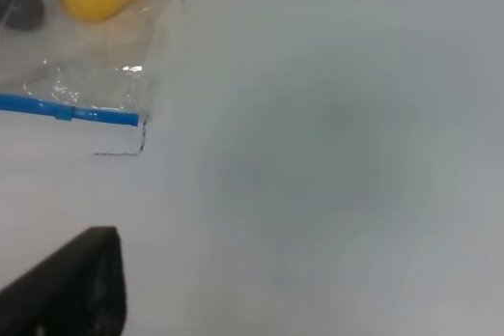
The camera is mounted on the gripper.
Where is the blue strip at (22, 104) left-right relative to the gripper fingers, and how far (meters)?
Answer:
0.199 meters to the left.
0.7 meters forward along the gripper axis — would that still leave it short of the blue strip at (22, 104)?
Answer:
No.
